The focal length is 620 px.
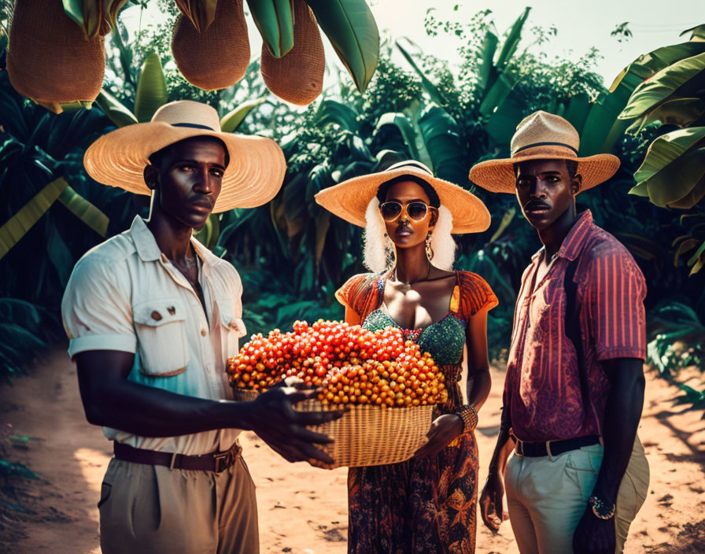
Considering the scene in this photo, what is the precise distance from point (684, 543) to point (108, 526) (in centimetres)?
587

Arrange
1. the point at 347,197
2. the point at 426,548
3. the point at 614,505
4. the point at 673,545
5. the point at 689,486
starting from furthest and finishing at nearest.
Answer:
the point at 689,486
the point at 673,545
the point at 347,197
the point at 426,548
the point at 614,505

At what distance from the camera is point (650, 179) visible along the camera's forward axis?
619 centimetres

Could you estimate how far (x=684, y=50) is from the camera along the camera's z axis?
23.3 feet

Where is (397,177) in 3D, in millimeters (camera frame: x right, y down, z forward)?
(243, -534, 3326)

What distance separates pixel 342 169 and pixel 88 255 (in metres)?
9.94

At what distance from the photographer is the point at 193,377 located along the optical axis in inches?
89.5

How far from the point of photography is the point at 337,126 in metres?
13.3

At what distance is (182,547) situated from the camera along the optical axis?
215cm

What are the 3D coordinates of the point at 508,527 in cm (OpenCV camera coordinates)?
(166, 266, 658)

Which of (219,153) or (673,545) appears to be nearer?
(219,153)

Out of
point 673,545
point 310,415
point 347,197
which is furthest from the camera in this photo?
point 673,545

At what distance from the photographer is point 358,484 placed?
116 inches

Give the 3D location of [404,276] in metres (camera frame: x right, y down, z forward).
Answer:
(0.28, 0.00, 3.35)

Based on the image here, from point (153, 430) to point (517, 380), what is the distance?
5.20 feet

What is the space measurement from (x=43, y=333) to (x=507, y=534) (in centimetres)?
957

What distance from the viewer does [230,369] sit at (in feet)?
7.58

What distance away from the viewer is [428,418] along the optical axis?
7.46 ft

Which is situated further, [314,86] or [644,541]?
[644,541]

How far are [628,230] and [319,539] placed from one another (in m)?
8.16

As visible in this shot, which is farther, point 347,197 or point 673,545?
point 673,545

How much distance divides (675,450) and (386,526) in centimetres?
650

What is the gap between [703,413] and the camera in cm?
845
